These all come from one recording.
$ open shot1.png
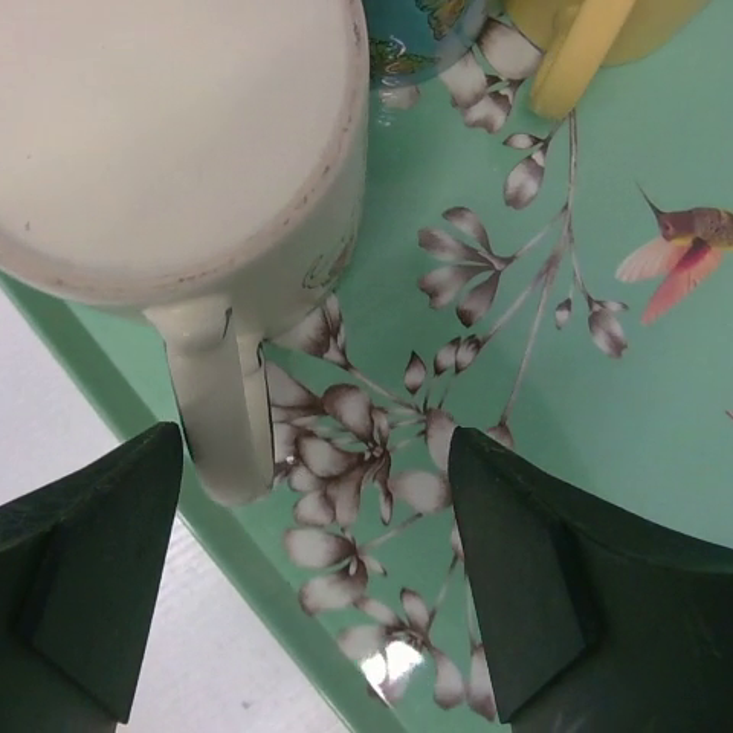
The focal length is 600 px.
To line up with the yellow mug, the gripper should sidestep right.
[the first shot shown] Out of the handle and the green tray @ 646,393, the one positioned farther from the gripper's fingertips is the green tray.
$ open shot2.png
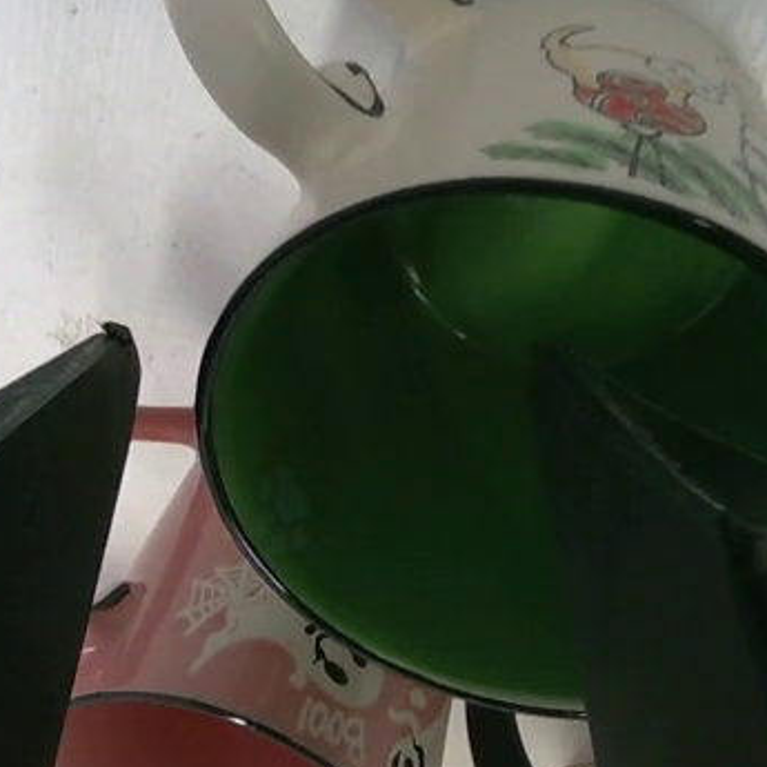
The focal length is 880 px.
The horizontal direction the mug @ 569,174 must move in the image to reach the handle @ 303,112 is left.
